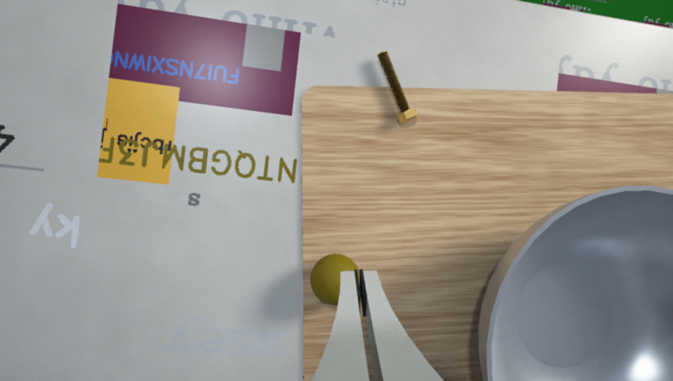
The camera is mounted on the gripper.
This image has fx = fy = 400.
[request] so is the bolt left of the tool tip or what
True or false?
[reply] False
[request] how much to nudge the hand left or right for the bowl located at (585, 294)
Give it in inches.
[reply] 7 inches to the right
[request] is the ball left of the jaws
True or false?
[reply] True
